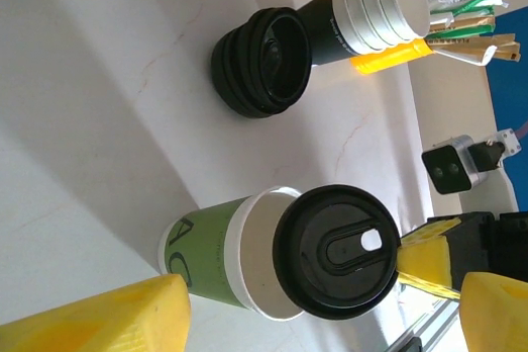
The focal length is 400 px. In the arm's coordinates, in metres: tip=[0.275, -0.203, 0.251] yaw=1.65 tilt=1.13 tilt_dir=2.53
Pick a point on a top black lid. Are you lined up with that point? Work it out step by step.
Top black lid: pixel (335, 278)
Spot straight below the gripper: (1, 287)
Error right in the image: about 0.139 m
Error up in the image: about 0.004 m
Image right, in the arm's axes = (cos(yaw), sin(yaw)) = (cos(1.65), sin(1.65)) = (-0.079, 0.997)
Image up, in the arm's axes = (-sin(yaw), cos(yaw)) = (-0.997, -0.079)
Move = error right * image right + error up * image up = 0.139 * (-0.079, 0.997) + 0.004 * (-0.997, -0.079) = (-0.015, 0.138) m
New position = tip + move = (0.275, -0.203) + (-0.015, 0.138) = (0.260, -0.065) m
Length of the move = sqrt((-0.015)^2 + 0.138^2) = 0.139 m
Lined up (within 0.02 m)? 0.139 >= 0.02, so no
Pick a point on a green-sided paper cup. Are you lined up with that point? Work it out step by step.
Green-sided paper cup: pixel (217, 247)
Spot straight below the gripper: (1, 287)
Error right in the image: about 0.086 m
Error up in the image: about 0.024 m
Image right, in the arm's axes = (cos(yaw), sin(yaw)) = (cos(1.65), sin(1.65)) = (-0.079, 0.997)
Image up, in the arm's axes = (-sin(yaw), cos(yaw)) = (-0.997, -0.079)
Move = error right * image right + error up * image up = 0.086 * (-0.079, 0.997) + 0.024 * (-0.997, -0.079) = (-0.031, 0.084) m
New position = tip + move = (0.275, -0.203) + (-0.031, 0.084) = (0.244, -0.119) m
Length of the move = sqrt((-0.031)^2 + 0.084^2) = 0.090 m
Lined up (within 0.02 m)? 0.090 >= 0.02, so no
